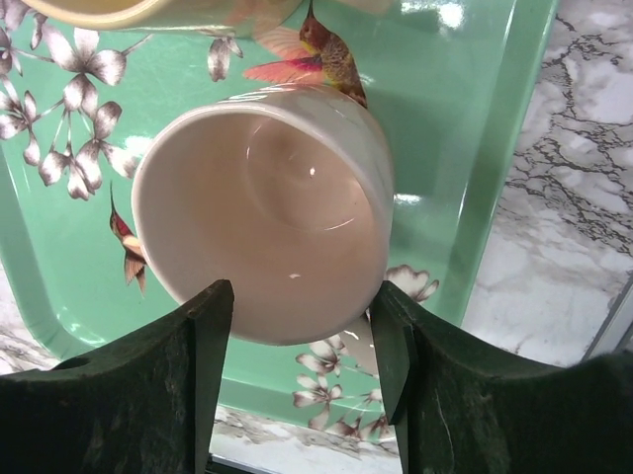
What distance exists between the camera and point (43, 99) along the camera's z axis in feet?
0.733

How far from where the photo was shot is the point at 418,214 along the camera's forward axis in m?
0.205

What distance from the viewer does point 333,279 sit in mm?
165

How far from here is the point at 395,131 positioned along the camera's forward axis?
18.9 centimetres

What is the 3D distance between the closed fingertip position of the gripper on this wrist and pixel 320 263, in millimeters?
32

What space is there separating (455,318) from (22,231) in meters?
0.296

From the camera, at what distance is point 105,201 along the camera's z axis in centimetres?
24.6

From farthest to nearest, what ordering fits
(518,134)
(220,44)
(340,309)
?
1. (220,44)
2. (518,134)
3. (340,309)

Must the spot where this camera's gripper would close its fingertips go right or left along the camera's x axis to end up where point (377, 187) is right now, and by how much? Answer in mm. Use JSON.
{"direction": "right", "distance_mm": 24}

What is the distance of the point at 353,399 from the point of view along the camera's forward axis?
0.277 meters

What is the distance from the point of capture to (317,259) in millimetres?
183

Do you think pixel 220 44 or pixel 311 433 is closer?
pixel 220 44

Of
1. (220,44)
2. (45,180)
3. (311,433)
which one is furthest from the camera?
(311,433)

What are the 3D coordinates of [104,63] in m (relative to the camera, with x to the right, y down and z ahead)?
(-0.114, -0.093, 0.205)

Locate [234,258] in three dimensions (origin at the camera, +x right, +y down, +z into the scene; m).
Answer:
(-0.037, 0.009, 0.172)

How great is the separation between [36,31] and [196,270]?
169 millimetres

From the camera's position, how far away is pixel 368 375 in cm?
26.4

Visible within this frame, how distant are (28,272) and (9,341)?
11.0 cm

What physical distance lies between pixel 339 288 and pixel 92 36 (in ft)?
0.601

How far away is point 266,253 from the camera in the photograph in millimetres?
183

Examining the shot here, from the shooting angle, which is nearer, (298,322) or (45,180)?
(298,322)

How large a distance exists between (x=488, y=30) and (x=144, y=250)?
0.537 ft

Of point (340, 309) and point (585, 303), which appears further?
point (585, 303)

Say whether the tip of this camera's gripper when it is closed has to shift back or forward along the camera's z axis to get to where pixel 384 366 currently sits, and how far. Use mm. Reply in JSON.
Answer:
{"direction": "back", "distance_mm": 27}

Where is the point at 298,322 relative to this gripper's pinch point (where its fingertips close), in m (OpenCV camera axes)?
(-0.001, 0.014, 0.001)

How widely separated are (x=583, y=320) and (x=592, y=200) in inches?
2.83

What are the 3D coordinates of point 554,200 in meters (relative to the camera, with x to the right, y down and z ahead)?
(0.117, -0.019, 0.191)
